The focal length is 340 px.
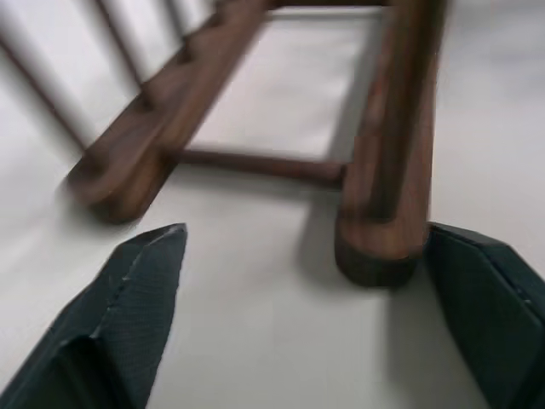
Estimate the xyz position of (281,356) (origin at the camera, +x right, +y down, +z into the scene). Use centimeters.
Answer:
(0.2, 3.7, 8.3)

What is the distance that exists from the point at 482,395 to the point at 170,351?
0.073m

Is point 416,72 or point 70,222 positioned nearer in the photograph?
point 416,72

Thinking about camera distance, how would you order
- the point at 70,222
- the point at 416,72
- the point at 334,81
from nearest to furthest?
the point at 416,72, the point at 70,222, the point at 334,81

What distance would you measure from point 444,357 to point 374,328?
0.017m

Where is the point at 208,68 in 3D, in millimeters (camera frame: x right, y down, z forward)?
(-30, -65, 157)

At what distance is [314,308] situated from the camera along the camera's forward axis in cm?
9.1

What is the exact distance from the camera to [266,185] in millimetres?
118

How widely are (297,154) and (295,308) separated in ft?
0.193

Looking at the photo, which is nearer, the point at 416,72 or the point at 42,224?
the point at 416,72

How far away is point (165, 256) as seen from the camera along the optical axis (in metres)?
0.094

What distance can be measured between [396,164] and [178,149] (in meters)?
0.084

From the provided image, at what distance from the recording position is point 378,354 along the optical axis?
8.2 centimetres

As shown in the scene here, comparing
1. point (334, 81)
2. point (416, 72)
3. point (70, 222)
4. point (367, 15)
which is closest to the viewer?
point (416, 72)

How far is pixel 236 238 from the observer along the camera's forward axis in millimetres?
106

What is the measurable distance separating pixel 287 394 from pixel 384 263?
4.0 cm

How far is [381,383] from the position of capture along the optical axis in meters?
0.077

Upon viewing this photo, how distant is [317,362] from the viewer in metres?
0.082

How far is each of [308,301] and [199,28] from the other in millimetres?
162

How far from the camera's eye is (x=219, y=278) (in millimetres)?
97

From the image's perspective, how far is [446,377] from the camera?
0.078 metres

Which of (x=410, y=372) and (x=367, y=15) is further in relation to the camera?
(x=367, y=15)

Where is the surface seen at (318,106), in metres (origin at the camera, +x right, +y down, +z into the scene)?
(0.020, -0.043, 0.144)
